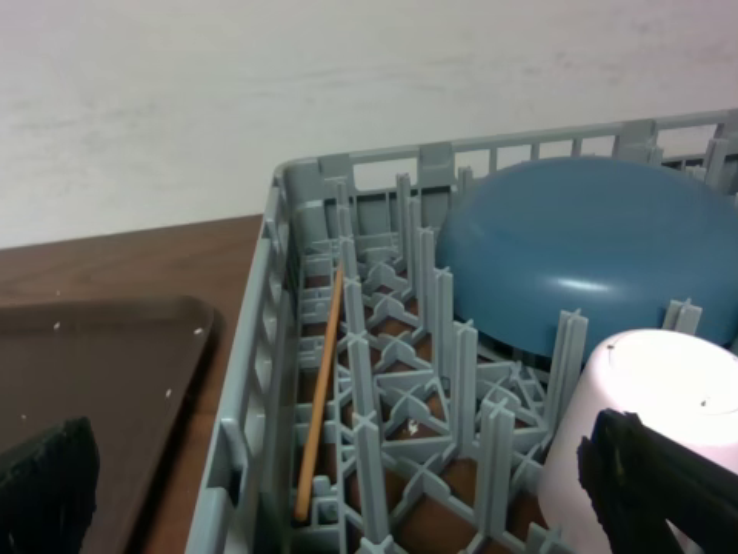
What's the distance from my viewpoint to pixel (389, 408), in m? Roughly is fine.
Looks like 0.32 m.
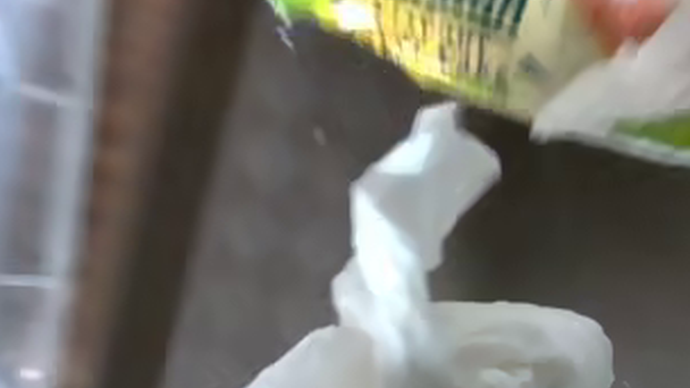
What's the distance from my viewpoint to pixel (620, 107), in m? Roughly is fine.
Looks like 0.14 m.
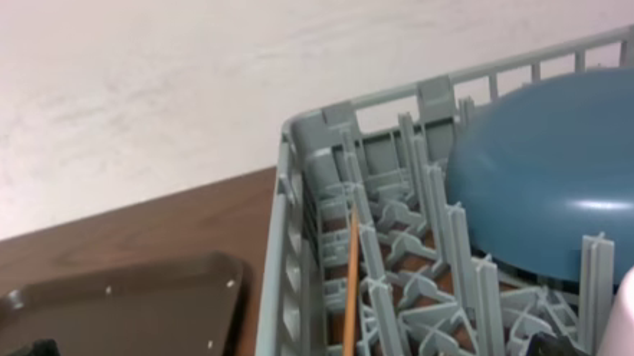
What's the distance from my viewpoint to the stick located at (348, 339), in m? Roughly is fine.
Looks like 0.29 m.
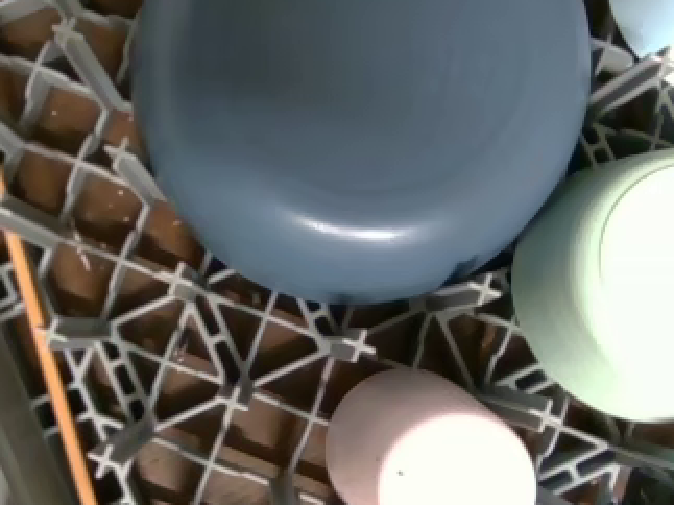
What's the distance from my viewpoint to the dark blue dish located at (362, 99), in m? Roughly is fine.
Looks like 0.26 m.
